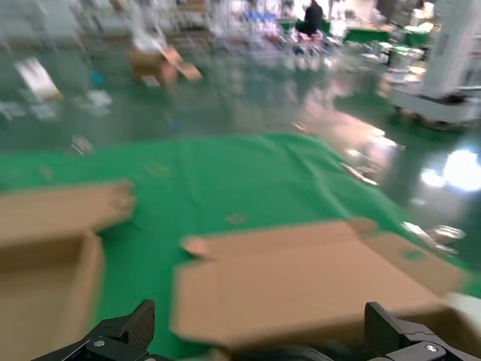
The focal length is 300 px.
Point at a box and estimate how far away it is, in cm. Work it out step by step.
Location: (297, 285)
Edges: (175, 288), (455, 287)
Apparent span = √((455 − 175)² + (288 − 287)²) = 280 px
Actual span ≈ 32.1 cm
Depth = focal length × actual span / apparent span = 300 × 32.1 / 280 = 34.4 cm
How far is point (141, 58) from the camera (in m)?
3.928
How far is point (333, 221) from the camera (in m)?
0.511
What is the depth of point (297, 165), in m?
0.681
